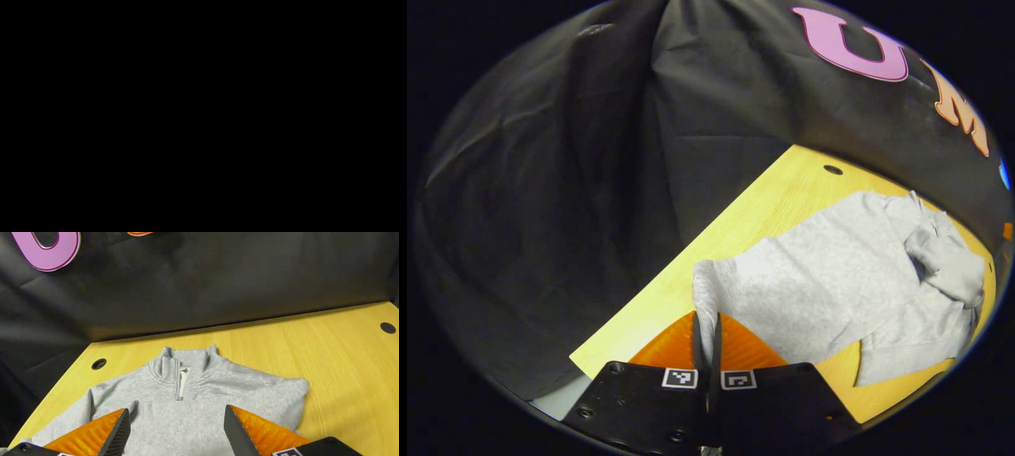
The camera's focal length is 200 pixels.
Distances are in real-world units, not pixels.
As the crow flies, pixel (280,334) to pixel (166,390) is 0.317 meters.
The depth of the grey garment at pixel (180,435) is 0.261 meters.
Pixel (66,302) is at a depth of 0.485 meters.
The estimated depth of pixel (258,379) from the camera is 0.333 meters.
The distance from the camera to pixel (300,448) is 0.077 meters.
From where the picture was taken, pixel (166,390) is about 0.381 meters away.
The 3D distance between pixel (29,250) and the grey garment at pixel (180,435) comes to 0.667 meters.
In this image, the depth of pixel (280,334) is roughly 0.465 meters.
